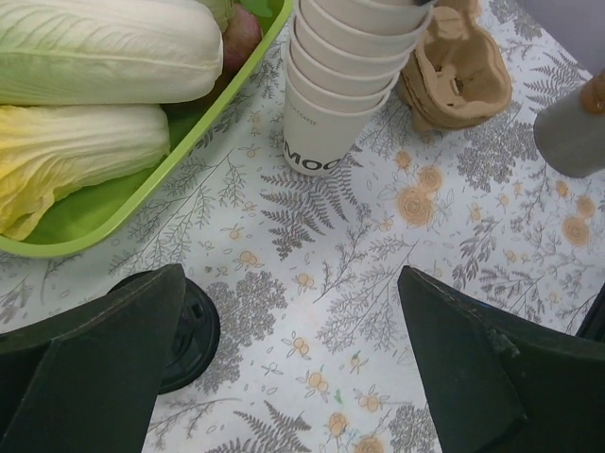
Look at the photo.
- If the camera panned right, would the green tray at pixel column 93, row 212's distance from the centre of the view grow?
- yes
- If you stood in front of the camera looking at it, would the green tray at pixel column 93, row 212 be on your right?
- yes
